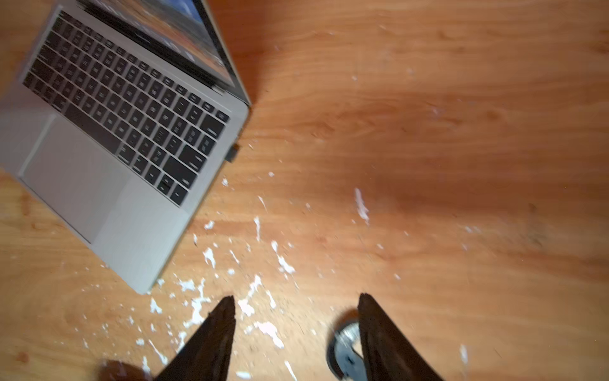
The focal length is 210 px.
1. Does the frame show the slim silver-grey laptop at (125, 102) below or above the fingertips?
Above.
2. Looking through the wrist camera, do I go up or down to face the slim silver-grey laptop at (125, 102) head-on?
up
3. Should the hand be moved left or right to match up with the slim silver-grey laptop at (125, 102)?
left
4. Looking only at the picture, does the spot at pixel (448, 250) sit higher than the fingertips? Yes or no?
Yes.
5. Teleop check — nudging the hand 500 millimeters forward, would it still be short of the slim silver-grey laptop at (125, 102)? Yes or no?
No.
